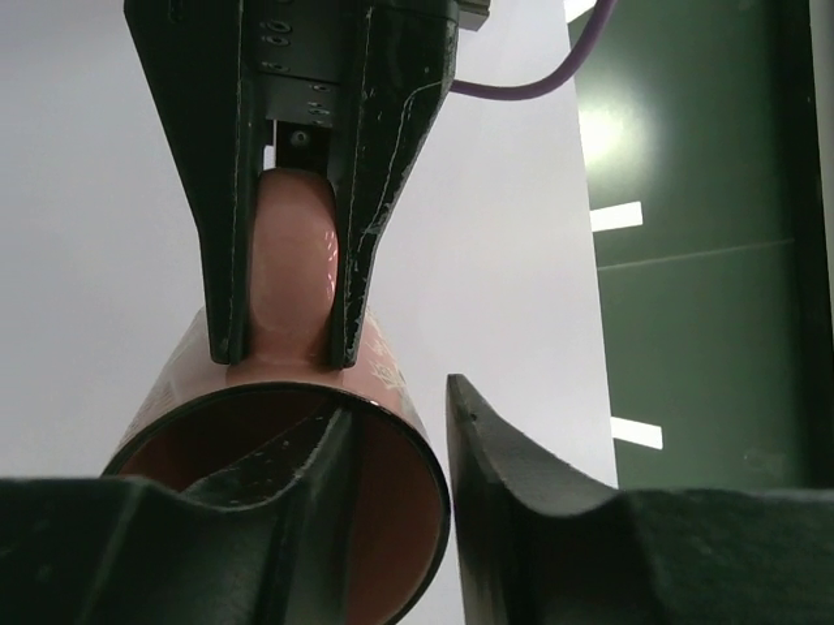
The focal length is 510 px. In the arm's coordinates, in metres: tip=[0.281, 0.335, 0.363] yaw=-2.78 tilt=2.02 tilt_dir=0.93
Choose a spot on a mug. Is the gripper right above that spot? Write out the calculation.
Mug: pixel (177, 417)
Where the gripper would land: (126, 459)
Gap right in the image ~ 0.011 m
Gap up in the image ~ -0.014 m, after correcting for the viewing angle (in raw pixels, the point is above the landing spot)
Image right, in the arm's axes = (cos(yaw), sin(yaw)) = (cos(-2.78), sin(-2.78)) = (-0.935, -0.354)
Image up, in the arm's axes = (-sin(yaw), cos(yaw)) = (0.354, -0.935)
Move = gap right * image right + gap up * image up = 0.011 * (-0.935, -0.354) + (-0.014) * (0.354, -0.935) = (-0.015, 0.009) m
Target = tip + move = (0.281, 0.335) + (-0.015, 0.009) = (0.266, 0.344) m
Length of the move = sqrt((-0.015)**2 + 0.009**2) = 0.017 m
Lined up (within 0.02 m)? 0.017 < 0.02, so yes
